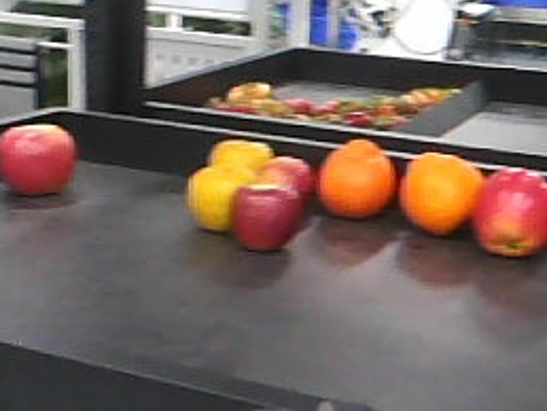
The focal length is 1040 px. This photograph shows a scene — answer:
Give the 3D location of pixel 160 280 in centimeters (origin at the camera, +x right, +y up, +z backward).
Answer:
(-11.1, -7.4, -103.1)

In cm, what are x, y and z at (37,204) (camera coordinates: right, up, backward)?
(-28.1, 0.1, -126.4)

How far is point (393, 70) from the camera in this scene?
212.6cm

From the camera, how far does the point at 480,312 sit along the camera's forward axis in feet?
3.206

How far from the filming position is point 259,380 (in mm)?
815

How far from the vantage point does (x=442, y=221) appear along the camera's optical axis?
118.4cm

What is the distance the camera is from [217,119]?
1521 millimetres

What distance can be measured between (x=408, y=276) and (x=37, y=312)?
1.217 feet

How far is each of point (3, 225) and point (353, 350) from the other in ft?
1.596

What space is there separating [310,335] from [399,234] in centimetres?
33.5

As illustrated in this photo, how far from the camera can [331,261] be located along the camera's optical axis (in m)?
1.104

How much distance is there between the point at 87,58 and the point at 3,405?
86.1 cm

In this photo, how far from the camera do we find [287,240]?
113.7cm

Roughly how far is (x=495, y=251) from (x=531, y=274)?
0.205 ft

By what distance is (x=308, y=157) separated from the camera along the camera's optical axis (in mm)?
1354

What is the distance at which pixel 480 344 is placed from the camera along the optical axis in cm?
90.1

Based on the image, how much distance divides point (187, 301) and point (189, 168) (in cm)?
48.1

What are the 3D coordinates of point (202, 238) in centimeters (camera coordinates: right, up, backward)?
(-7.8, -3.7, -116.9)
